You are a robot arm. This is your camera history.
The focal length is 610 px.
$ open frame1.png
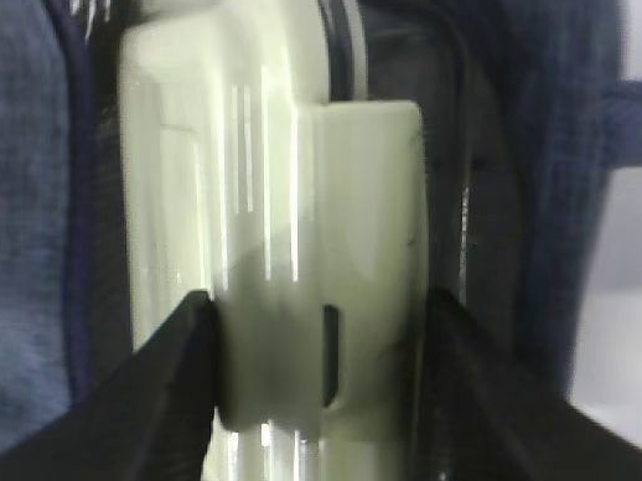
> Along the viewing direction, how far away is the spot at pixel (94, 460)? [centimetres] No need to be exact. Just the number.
7
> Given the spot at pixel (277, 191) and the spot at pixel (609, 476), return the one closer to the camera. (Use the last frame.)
spot at pixel (609, 476)
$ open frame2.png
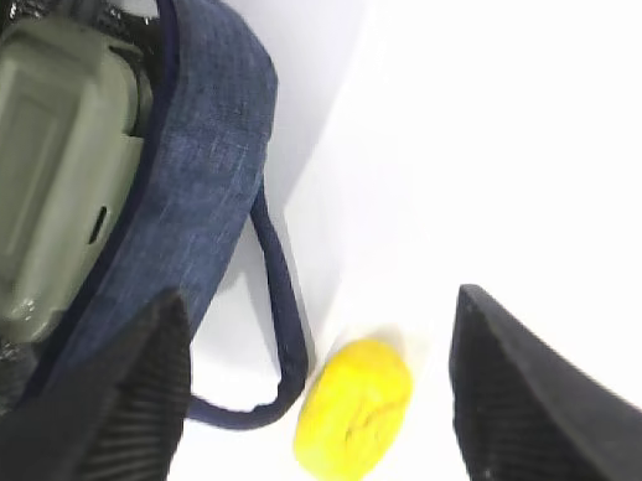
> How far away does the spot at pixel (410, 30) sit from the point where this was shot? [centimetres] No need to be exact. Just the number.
26
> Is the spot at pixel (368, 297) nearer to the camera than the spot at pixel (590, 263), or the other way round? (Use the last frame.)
spot at pixel (590, 263)
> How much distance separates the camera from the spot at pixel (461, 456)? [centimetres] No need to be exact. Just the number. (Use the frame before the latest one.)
9
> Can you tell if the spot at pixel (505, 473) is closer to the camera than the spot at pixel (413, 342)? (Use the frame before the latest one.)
Yes.
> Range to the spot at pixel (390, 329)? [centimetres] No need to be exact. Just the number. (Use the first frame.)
10
